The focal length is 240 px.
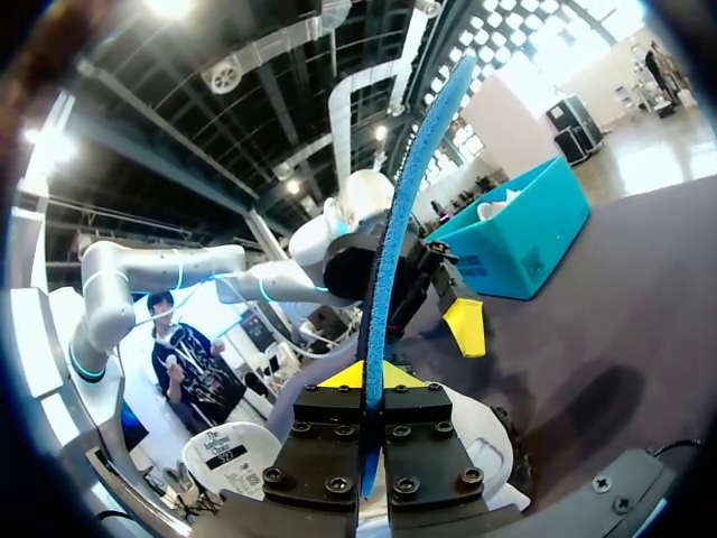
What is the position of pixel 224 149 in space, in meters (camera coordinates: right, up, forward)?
(-3.115, 2.626, 3.668)

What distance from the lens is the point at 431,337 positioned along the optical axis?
0.438 metres

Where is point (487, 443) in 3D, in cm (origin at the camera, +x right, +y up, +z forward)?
(6.1, -9.0, 9.2)

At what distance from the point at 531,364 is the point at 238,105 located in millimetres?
4969

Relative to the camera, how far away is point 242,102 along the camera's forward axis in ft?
9.596

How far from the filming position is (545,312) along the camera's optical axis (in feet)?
0.843

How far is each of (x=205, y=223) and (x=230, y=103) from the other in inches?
128.49

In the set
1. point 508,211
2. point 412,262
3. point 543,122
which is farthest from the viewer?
point 543,122

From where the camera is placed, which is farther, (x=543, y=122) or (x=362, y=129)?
(x=362, y=129)

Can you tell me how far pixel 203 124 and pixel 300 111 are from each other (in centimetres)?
216.7

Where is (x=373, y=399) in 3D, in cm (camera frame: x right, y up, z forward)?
(0.0, -4.8, 8.3)

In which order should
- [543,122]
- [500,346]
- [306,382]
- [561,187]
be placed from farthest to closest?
[543,122]
[306,382]
[561,187]
[500,346]

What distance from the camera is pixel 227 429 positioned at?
117mm

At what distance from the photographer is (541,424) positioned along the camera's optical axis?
13.4 centimetres

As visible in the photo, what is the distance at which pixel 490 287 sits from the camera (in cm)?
39.7

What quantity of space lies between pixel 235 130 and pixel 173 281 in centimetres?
479.6

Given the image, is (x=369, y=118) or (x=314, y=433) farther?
(x=369, y=118)

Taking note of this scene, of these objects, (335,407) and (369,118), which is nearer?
(335,407)

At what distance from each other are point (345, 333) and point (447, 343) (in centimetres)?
244.1

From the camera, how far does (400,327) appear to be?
0.256m

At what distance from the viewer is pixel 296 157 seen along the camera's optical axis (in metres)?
5.238

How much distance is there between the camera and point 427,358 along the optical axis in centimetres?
38.1

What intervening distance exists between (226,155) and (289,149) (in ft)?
5.641
